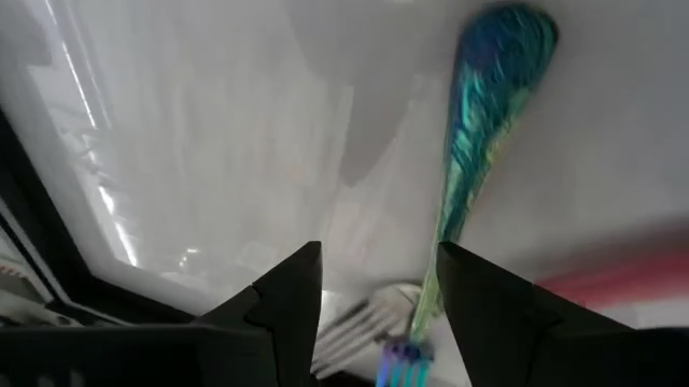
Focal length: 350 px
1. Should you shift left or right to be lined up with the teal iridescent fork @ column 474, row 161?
Right
